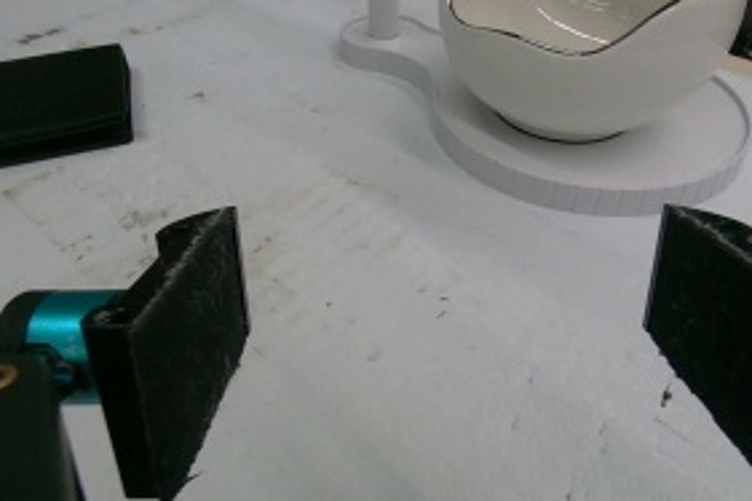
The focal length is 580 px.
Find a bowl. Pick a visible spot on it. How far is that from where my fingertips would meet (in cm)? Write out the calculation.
Where the fingertips would meet: at (446, 320), depth ≈ 11.2 cm
Bowl: at (616, 14), depth ≈ 30.7 cm
Ahead = object depth − fingertip depth = 30.7 − 11.2 = 19.5 cm
Right of the fingertips ≈ 10.7 cm
Down from the fingertips ≈ -14.8 cm
Straight-line distance = √(ahead² + right² + down²) = √(19.5² + 10.7² + (-14.8)²) = 26.7 cm
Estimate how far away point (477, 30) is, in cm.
24.5
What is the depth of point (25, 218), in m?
0.27
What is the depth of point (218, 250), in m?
0.10
